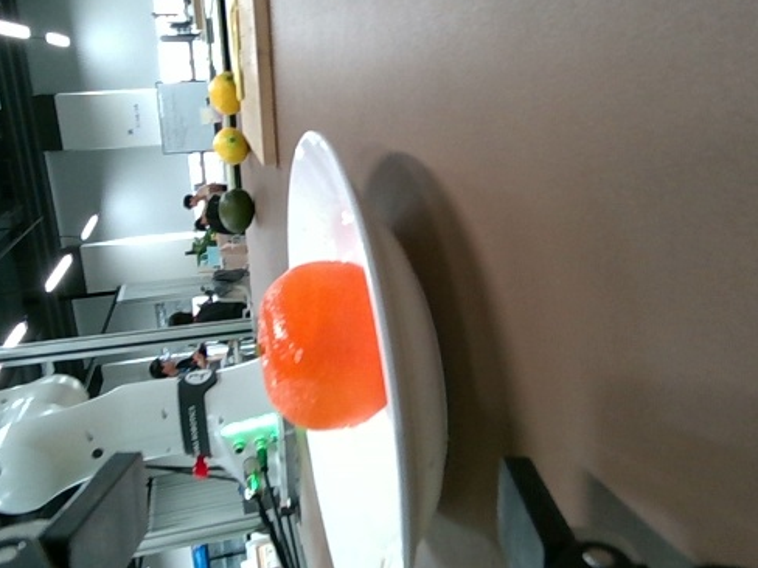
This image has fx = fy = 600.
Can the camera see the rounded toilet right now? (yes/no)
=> No.
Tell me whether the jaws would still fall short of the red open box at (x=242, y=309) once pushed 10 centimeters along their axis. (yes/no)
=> This image doesn't seem to have a red open box in it.
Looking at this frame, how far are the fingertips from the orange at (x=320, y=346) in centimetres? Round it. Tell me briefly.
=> About 8 centimeters from the orange at (x=320, y=346).
